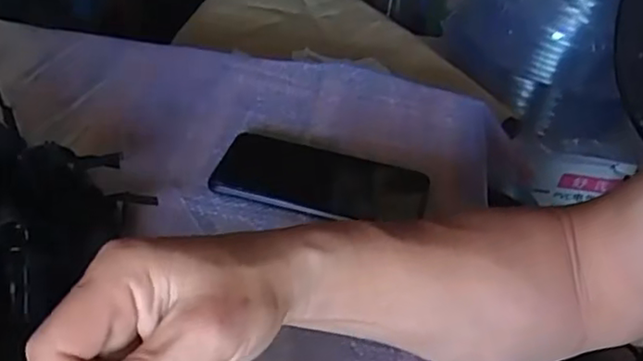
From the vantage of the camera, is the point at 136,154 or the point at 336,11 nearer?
the point at 136,154

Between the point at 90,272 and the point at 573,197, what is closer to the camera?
the point at 90,272

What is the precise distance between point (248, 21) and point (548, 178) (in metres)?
0.566

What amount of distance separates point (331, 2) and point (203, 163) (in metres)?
0.793

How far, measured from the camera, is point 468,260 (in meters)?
0.350

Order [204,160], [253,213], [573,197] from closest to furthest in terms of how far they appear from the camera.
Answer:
[253,213], [204,160], [573,197]

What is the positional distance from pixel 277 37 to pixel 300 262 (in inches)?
33.34

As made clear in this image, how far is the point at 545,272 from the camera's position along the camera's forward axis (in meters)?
0.363

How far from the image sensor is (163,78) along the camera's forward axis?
1.942 feet

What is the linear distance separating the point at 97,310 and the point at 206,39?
2.856 feet

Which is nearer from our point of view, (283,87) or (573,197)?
(283,87)

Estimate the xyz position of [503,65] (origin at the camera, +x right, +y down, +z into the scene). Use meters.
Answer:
(0.291, -0.184, 1.026)

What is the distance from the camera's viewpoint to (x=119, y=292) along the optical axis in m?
0.243

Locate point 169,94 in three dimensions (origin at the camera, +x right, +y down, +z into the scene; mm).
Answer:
(-136, -77, 574)

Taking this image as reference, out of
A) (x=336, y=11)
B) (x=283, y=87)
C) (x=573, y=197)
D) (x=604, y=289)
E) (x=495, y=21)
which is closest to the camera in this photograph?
(x=604, y=289)

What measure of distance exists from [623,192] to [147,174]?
0.335 metres

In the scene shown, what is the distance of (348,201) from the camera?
0.498 m

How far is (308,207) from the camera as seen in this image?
1.576ft

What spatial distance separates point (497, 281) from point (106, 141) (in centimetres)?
33.1

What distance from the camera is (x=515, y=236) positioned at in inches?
14.52

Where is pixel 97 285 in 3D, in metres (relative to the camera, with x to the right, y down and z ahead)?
(-0.084, 0.040, 0.242)

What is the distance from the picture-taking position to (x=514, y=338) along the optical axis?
0.358 meters

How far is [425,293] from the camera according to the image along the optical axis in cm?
33.9
